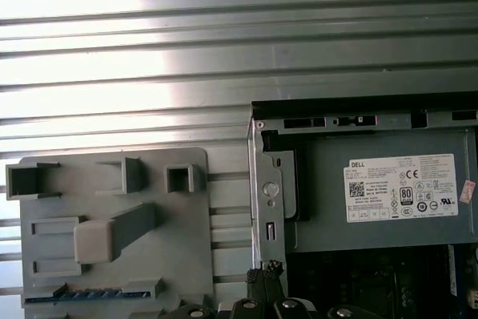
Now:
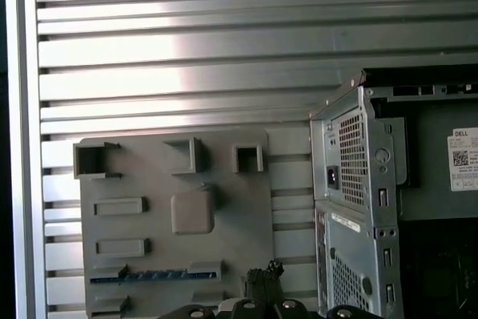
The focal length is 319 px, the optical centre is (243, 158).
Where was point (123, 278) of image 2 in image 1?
[59, 298]
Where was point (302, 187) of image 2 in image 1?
[241, 205]
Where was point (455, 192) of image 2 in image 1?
[351, 224]
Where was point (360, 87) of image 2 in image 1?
[252, 119]
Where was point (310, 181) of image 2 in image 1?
[248, 199]
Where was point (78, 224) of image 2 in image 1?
[19, 242]
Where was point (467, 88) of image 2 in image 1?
[359, 120]
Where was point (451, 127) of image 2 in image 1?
[349, 157]
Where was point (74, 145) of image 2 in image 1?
[7, 166]
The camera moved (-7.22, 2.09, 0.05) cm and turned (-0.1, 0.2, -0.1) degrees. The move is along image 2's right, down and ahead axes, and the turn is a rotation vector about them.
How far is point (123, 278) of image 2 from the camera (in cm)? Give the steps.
Same point in image 1: (59, 298)
Lens distortion: small
Corrected for the turn = (59, 298) rotated by (0.1, -0.2, 0.1) degrees = (57, 297)
Shift in x = 57 - 123 = -66 px
Pixels from centre = 57 - 243 = -186 px
Depth = (focal length · move right - pixels from centre · move ahead) / shift = (319 · (-7.22) - (-186) · 0.05) / (-66) = (-2303.18 - (-9.3)) / (-66) = -2293.88 / (-66) = 34.8 cm
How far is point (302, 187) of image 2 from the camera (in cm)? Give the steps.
Same point in image 1: (241, 205)
Lens distortion: small
Corrected for the turn = (241, 205) rotated by (0.1, -0.2, 0.1) degrees = (240, 204)
Shift in x = 240 - 302 = -62 px
Pixels from centre = 240 - 243 = -3 px
Depth = (focal length · move right - pixels from centre · move ahead) / shift = (319 · (-7.22) - (-3) · 0.05) / (-62) = (-2303.18 - (-0.15)) / (-62) = -2303.03 / (-62) = 37.1 cm
